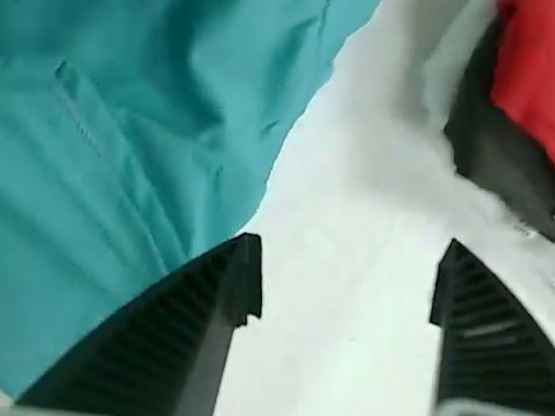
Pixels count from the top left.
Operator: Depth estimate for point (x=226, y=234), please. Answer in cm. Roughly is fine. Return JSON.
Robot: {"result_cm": 23}
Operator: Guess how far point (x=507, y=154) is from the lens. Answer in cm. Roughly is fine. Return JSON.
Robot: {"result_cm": 21}
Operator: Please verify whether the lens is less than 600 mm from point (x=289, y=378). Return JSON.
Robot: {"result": true}
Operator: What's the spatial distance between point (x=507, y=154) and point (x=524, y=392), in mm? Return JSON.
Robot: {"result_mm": 143}
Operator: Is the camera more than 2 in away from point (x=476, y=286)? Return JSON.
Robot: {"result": true}
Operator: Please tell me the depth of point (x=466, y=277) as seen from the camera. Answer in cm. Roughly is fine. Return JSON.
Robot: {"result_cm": 11}
